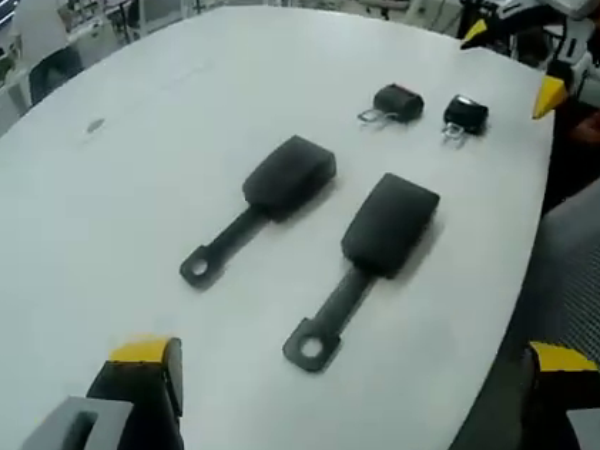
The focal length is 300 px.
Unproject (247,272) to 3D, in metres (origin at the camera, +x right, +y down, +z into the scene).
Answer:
(-0.039, 0.035, 0.219)

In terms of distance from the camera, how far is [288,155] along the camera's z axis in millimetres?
252

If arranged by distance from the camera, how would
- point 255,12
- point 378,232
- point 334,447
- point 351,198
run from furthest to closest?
point 255,12 → point 351,198 → point 378,232 → point 334,447

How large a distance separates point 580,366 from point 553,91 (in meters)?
0.251

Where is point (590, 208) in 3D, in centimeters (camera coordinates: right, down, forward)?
(23.4, -0.7, 16.1)

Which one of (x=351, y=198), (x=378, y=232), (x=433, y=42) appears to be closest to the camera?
(x=378, y=232)

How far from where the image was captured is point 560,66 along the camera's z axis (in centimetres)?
17.2

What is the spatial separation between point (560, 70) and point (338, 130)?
24.4 cm

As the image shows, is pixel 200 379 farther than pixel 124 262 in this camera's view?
No

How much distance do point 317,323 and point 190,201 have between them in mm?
161

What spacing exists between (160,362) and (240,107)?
0.338 metres

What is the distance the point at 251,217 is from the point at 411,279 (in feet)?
0.437

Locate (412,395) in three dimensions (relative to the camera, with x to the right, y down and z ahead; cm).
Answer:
(6.3, 10.5, 15.4)

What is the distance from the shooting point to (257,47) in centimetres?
50.1

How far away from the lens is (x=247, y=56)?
1.558 ft

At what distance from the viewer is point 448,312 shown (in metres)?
0.184

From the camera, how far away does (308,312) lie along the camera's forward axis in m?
0.196

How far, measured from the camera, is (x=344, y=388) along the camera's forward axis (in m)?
0.162

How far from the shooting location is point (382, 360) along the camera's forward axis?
171 mm

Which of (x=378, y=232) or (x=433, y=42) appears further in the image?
(x=433, y=42)

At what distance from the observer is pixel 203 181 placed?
283 mm

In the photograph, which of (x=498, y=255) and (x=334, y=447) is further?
(x=498, y=255)

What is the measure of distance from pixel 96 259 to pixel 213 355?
14.5 centimetres
